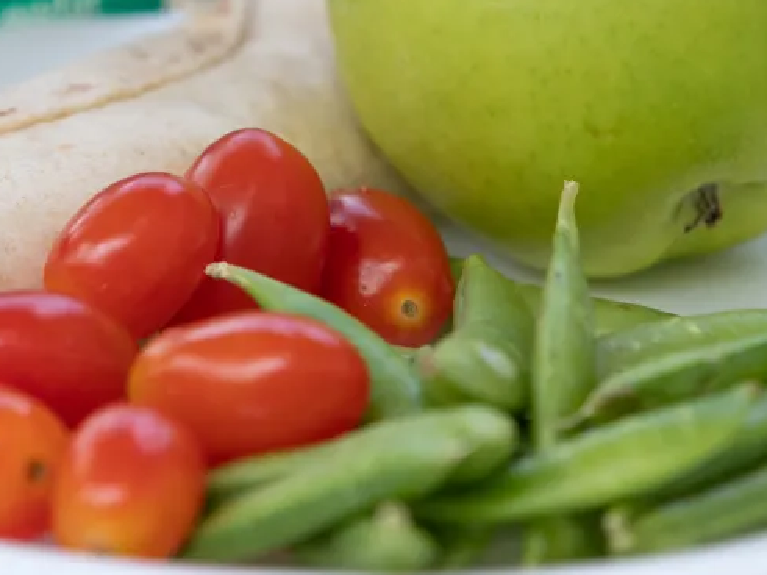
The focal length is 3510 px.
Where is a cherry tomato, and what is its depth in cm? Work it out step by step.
Pixel: (253, 382)
Edges: (128, 375), (369, 388)
Size in the image = √((369 − 128)² + (388 − 375)²) = 241 px
True size ≈ 2.9 cm
Depth = focal length × true size ÷ size in the image = 3510 × 2.9 ÷ 241 = 42.2 cm
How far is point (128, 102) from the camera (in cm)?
51.5
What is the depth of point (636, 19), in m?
0.484
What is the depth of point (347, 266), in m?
0.475
